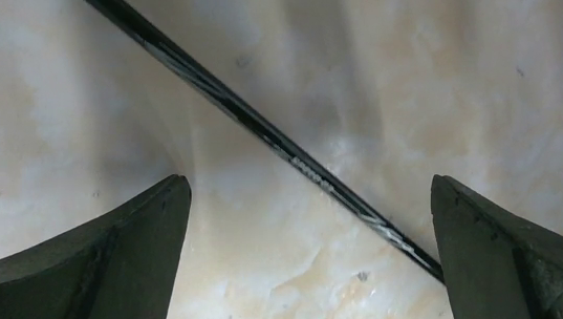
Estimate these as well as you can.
> How far does the camera sit from point (161,123)? Give it in inches.
6.0 in.
> Which is further into the scene, point (128,281) or point (93,149)?
Point (93,149).
> How far does the camera sit from point (460,55)? Give it in inches.
7.2 in.
